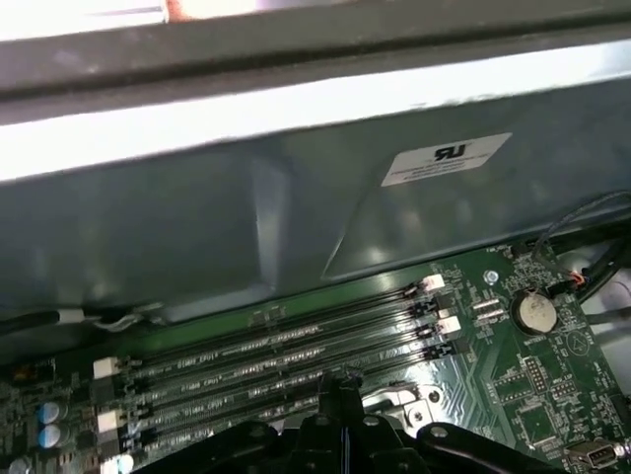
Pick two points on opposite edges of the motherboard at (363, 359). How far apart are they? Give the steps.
Physical span: about 27.4 cm
Edge pixels: (40, 360), (604, 359)
Span in pixels = sqrt((604 - 40)^2 + (360 - 359)^2) = 564 px
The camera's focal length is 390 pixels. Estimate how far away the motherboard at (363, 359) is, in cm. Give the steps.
Depth = focal length * physical span / span in pixels = 390 * 27.4 / 564 = 18.9 cm
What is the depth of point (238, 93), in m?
0.049
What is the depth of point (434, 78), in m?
0.054
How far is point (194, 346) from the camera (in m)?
0.180
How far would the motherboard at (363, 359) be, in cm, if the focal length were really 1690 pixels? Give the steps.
Depth = focal length * physical span / span in pixels = 1690 * 27.4 / 564 = 82.1 cm
